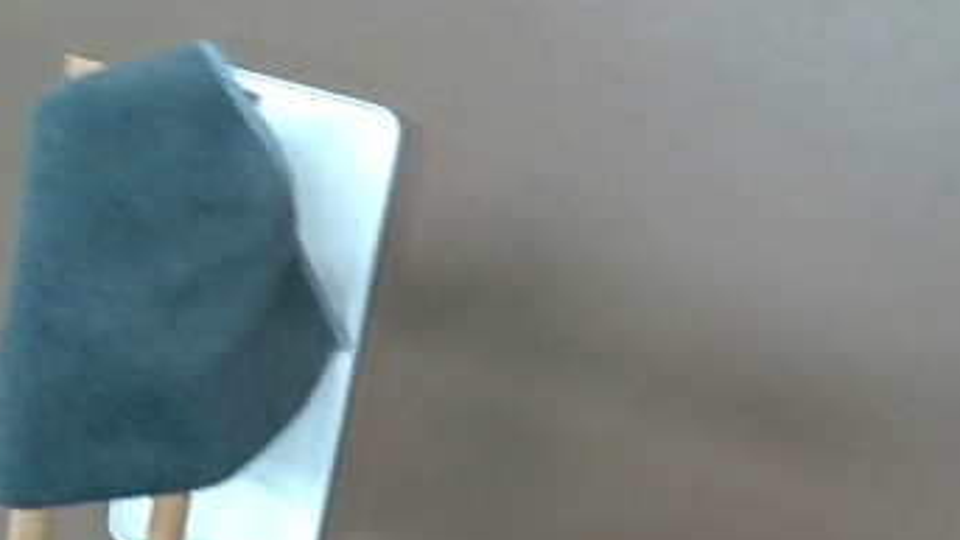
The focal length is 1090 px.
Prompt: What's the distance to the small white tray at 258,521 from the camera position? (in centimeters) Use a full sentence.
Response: Seen from the camera, the small white tray at 258,521 lies at a depth of 52.0 centimeters.

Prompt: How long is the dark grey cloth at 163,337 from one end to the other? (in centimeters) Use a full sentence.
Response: The estimate for the length of the dark grey cloth at 163,337 is 15.0 centimeters.

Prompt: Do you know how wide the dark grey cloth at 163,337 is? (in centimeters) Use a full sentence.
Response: The width of the dark grey cloth at 163,337 is 10.4 centimeters.

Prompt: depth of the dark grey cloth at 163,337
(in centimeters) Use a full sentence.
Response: The dark grey cloth at 163,337 sits 37.6 centimeters from the camera.

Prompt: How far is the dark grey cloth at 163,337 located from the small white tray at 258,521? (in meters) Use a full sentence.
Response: The dark grey cloth at 163,337 and the small white tray at 258,521 sit about 0.168 meters from each other.

